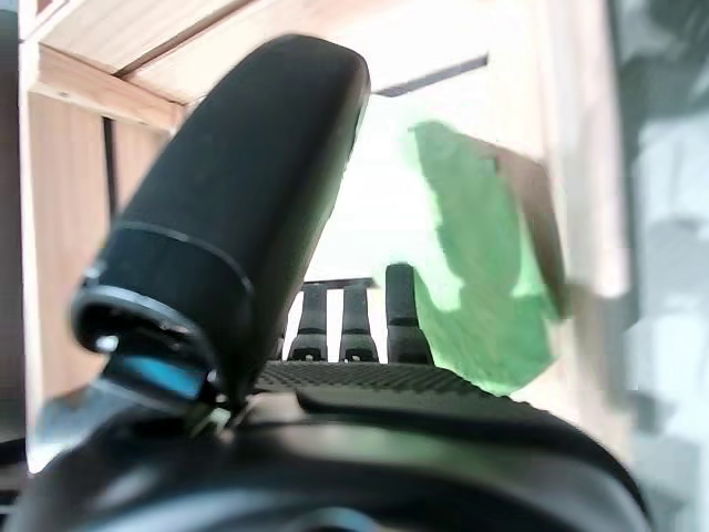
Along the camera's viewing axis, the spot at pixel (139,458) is 5 cm out.
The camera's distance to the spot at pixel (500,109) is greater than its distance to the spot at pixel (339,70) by 13 cm.
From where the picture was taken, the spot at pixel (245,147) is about 6 cm away.
